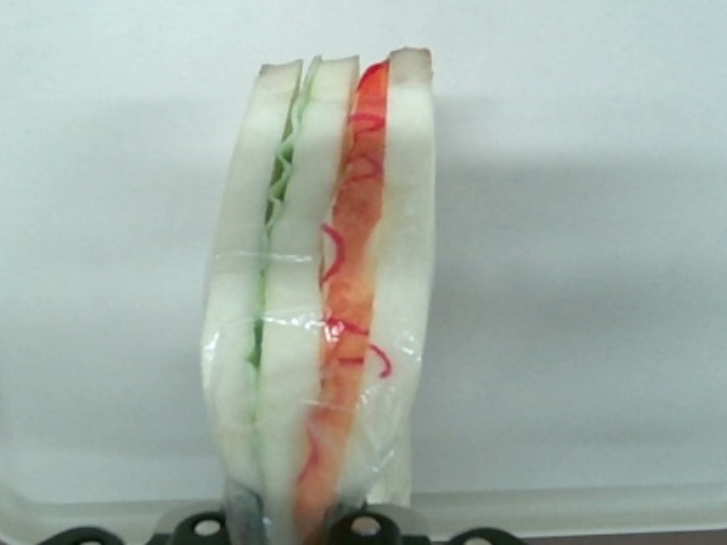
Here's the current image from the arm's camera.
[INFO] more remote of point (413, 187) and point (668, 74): Point (668, 74).
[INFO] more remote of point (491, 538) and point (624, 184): Point (624, 184).
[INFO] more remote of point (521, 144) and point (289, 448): Point (521, 144).
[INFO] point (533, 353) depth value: 30 centimetres.
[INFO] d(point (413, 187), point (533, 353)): 17 centimetres.
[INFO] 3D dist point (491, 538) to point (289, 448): 4 centimetres.
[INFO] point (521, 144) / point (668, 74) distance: 6 centimetres.
